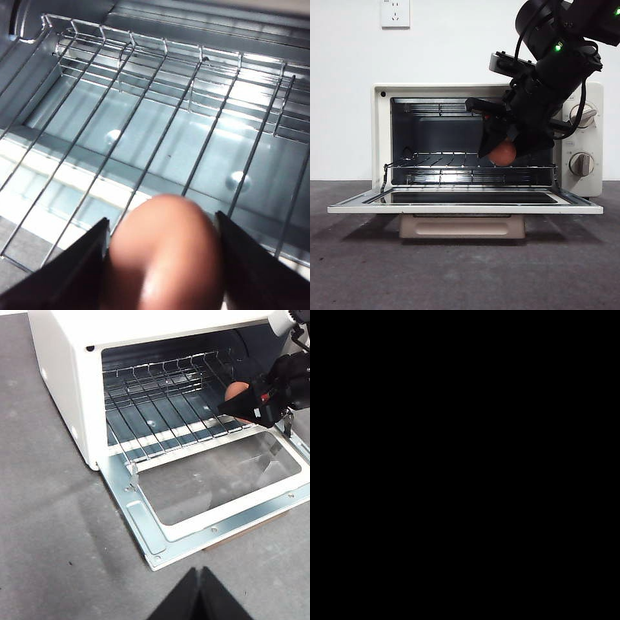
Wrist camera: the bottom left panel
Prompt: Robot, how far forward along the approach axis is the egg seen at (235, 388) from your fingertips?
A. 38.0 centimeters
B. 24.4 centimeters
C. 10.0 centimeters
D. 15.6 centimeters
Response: A

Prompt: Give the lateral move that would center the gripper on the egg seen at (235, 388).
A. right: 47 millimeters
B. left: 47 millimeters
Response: A

